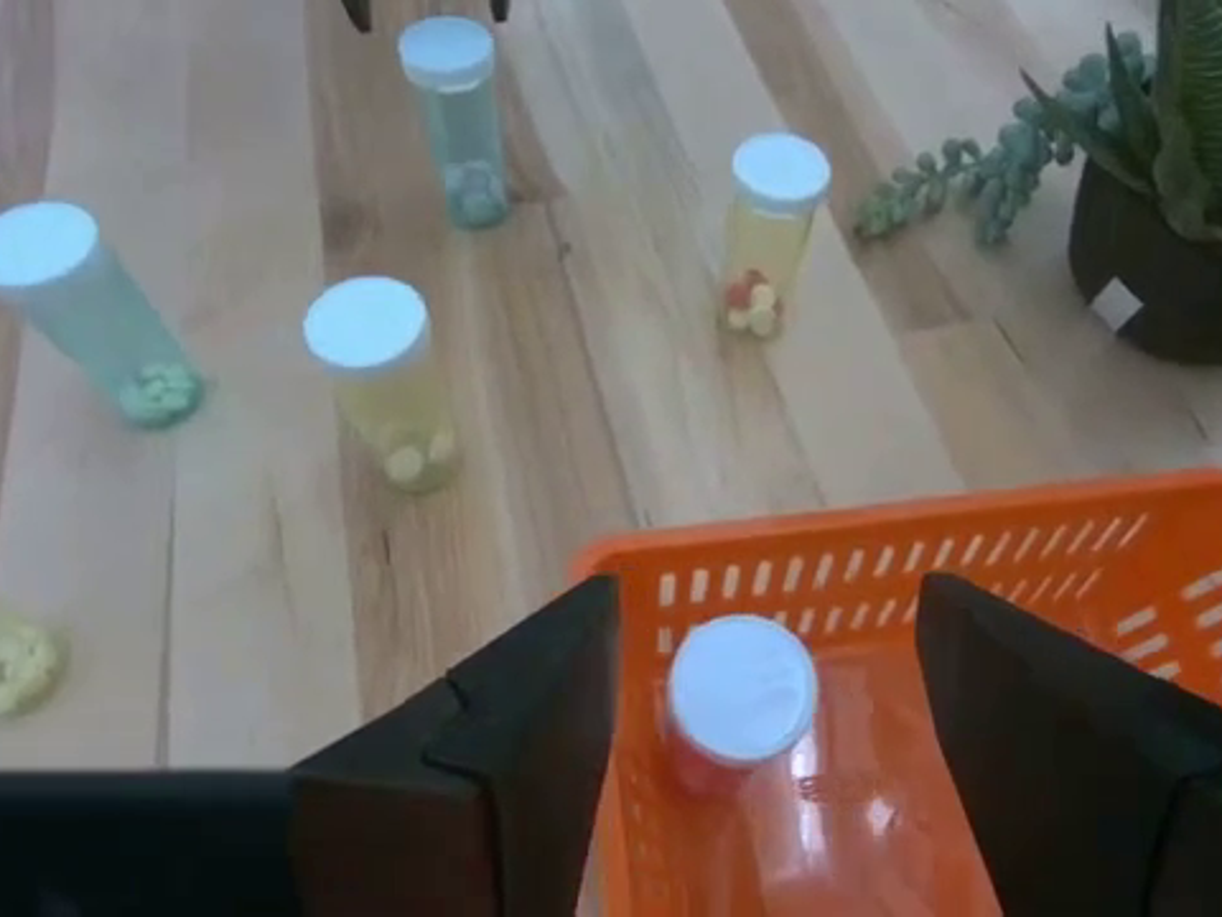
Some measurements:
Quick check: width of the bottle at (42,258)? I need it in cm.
2.5 cm
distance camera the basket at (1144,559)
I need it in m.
0.203 m
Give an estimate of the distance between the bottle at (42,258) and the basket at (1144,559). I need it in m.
0.269 m
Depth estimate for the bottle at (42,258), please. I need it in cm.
18.4 cm
